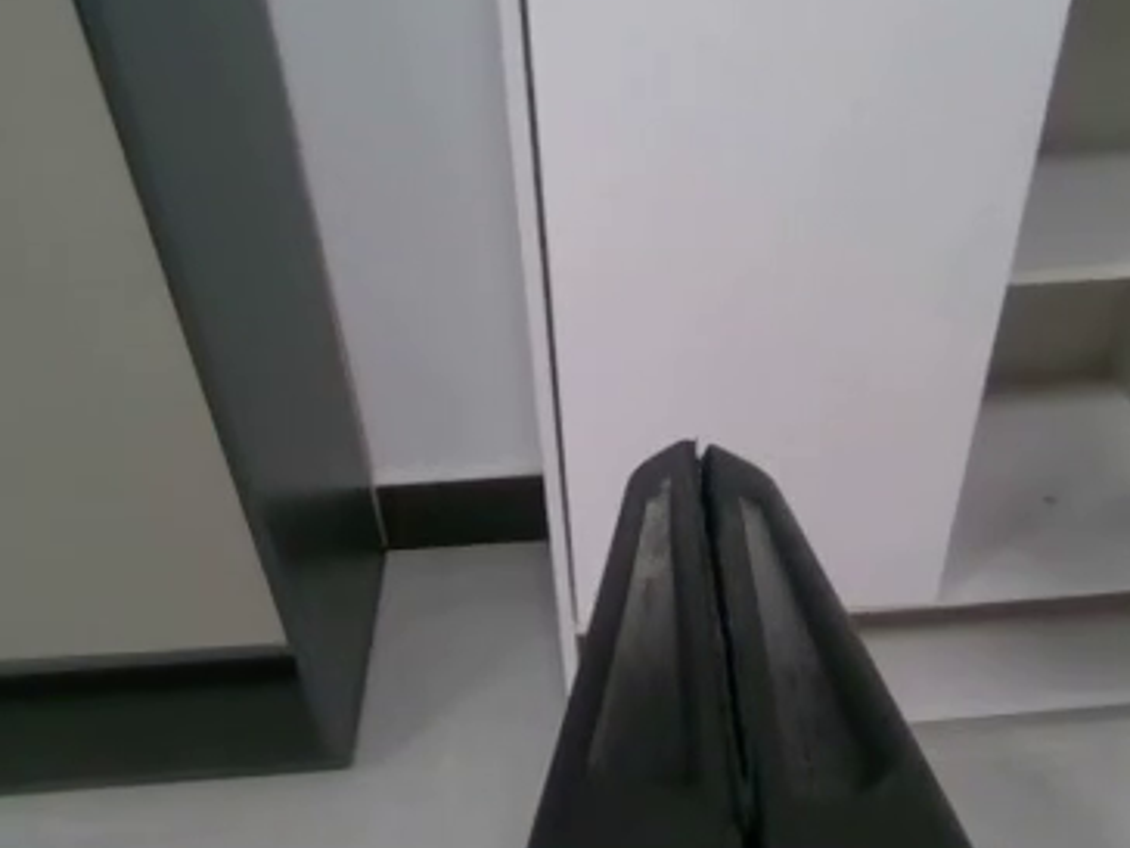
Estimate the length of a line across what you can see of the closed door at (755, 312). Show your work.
Physical size ≈ 26.6 cm
Edges: (529, 312), (998, 312)
Apparent size = 998 - 529 = 469 px
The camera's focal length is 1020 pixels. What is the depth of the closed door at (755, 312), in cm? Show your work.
Depth = focal length × physical size / apparent size = 1020 × 26.6 / 469 = 57.9 cm
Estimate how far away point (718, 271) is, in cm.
55.9
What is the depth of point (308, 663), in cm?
72.1
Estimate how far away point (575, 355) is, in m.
0.588
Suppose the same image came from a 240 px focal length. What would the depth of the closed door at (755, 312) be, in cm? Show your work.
Depth = focal length × physical size / apparent size = 240 × 26.6 / 469 = 13.6 cm
